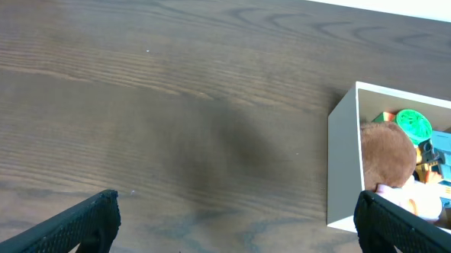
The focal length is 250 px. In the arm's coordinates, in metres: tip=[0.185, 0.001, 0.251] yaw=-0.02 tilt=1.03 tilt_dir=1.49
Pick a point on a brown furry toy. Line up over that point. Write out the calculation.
Brown furry toy: pixel (387, 145)
Where the gripper would land: (211, 252)
Gap right in the picture: about 0.212 m
Gap up in the picture: about 0.114 m
Picture right, in the arm's axes = (cos(yaw), sin(yaw)) = (cos(-0.02), sin(-0.02)) = (1.000, -0.020)
Picture up, in the arm's axes = (-sin(yaw), cos(yaw)) = (0.020, 1.000)
Move = gap right * picture right + gap up * picture up = 0.212 * (1.000, -0.020) + 0.114 * (0.020, 1.000) = (0.214, 0.110) m
Target = tip + move = (0.185, 0.001) + (0.214, 0.110) = (0.399, 0.111) m
Length of the move = sqrt(0.214^2 + 0.110^2) = 0.241 m
Lined up before moving (within 0.02 m)? 0.241 >= 0.02, so no
